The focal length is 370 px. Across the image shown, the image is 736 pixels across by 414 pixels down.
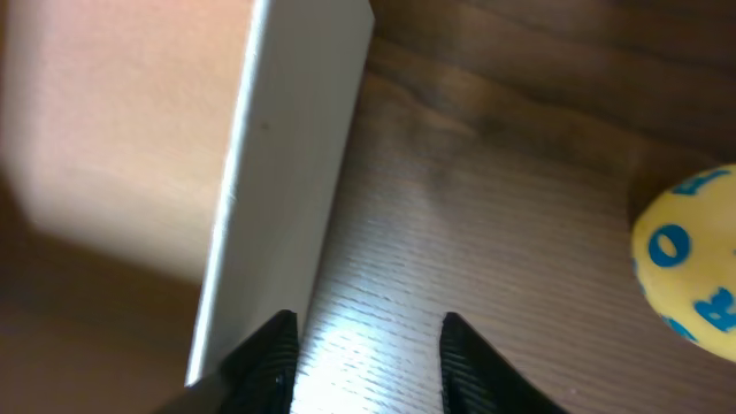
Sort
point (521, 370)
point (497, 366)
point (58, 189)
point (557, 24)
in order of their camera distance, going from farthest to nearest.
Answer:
point (58, 189)
point (521, 370)
point (557, 24)
point (497, 366)

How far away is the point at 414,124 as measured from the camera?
0.536 ft

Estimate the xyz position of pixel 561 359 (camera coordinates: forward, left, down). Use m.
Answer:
(0.167, -0.089, 0.070)

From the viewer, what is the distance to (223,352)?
0.269 ft

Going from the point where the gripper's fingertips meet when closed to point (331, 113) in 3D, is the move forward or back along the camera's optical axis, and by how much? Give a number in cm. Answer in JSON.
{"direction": "forward", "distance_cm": 3.5}

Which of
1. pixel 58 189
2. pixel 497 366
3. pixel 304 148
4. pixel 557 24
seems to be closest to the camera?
pixel 497 366

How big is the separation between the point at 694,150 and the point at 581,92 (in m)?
0.050

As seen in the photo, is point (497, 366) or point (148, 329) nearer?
point (497, 366)

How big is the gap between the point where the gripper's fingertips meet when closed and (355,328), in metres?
0.089

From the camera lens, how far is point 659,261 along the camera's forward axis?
0.121m

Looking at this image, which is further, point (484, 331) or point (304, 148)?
point (484, 331)

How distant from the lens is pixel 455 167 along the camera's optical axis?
16.3 centimetres

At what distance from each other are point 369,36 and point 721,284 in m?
0.147

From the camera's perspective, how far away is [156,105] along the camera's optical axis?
0.586ft

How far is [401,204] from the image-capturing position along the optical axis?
0.169 metres

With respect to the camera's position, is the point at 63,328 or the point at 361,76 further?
the point at 63,328

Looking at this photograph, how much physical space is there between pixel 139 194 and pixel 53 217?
0.055m

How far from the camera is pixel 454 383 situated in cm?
8.6

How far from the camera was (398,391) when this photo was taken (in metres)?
0.182

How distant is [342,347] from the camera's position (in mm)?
183

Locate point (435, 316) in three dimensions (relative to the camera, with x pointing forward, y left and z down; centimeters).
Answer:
(17.4, -3.3, 5.2)

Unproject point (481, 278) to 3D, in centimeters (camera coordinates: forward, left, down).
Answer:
(16.8, -5.3, 3.3)

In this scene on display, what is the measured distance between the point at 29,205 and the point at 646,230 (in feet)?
0.943

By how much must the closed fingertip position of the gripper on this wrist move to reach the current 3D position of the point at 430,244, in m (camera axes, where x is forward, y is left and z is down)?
(0.075, -0.030, -0.017)

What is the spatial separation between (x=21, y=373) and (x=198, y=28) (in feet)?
0.725

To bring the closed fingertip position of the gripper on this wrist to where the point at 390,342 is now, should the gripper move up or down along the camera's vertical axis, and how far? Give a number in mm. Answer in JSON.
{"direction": "down", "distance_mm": 31}

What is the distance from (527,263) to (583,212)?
3.2 centimetres
